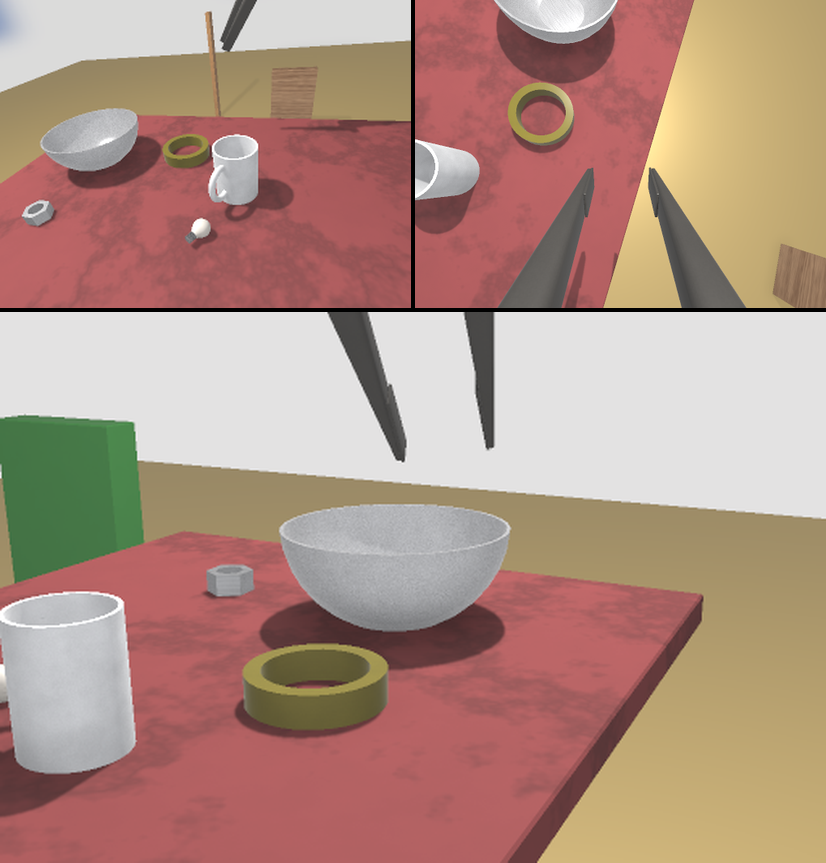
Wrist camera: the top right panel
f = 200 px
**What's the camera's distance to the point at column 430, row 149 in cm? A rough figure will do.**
Approximately 24 cm.

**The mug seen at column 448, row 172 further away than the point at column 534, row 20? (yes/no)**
No.

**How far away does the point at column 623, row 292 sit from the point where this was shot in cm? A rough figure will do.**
Maybe 103 cm.

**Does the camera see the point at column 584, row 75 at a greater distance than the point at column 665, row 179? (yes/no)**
No.

